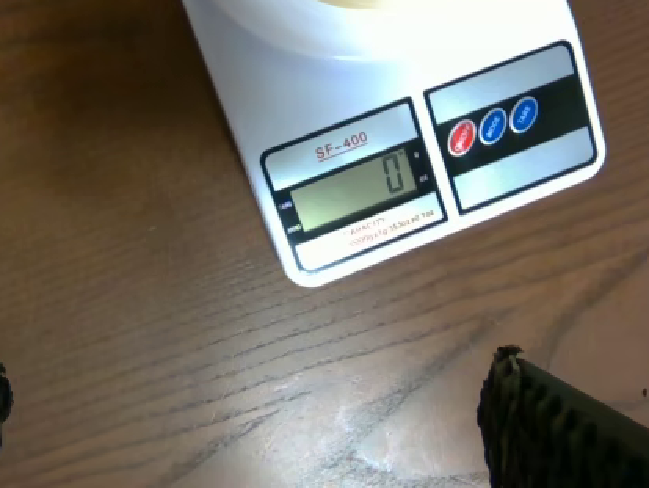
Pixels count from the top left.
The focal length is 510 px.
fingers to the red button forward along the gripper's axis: 135 millimeters
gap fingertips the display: 136 millimeters
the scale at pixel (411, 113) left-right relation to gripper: right
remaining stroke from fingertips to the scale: 135 millimeters
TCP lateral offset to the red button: right 90 millimeters
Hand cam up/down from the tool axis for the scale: up
